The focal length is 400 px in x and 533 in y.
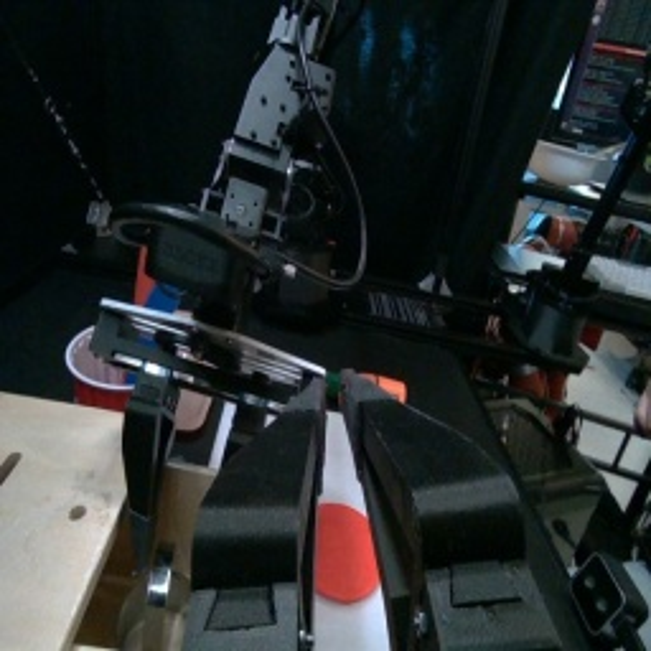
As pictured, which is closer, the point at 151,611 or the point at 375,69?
the point at 151,611

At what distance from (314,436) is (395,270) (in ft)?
2.600

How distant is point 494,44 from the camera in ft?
2.211

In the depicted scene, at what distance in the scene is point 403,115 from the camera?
0.775 metres

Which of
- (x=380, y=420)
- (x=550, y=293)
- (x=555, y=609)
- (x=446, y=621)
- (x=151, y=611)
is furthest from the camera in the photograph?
(x=550, y=293)

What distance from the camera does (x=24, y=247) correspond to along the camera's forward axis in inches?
24.98

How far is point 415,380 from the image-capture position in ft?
1.967

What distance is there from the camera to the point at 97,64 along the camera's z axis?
2.517 ft

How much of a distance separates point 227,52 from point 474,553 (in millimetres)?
832

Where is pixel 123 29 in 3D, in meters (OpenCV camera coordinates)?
(-0.388, -0.429, 0.743)

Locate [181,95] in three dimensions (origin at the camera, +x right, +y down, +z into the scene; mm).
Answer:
(-289, -349, 778)

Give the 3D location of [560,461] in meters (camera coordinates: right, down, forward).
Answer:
(0.503, 0.212, 0.851)

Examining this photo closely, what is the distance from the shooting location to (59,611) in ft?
0.588

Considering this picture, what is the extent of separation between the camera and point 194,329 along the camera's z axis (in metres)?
0.223

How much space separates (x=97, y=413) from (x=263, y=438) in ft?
0.752

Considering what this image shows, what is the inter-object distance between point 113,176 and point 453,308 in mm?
740

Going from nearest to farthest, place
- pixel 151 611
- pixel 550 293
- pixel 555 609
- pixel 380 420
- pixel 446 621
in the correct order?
pixel 446 621
pixel 380 420
pixel 151 611
pixel 555 609
pixel 550 293

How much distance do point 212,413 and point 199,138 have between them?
51.4 cm

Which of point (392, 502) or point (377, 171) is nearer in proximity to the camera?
point (392, 502)

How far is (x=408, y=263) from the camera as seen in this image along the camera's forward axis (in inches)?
34.12

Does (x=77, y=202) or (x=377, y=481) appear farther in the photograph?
(x=77, y=202)

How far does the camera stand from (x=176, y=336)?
22.8 cm

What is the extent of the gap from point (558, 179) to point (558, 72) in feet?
0.822
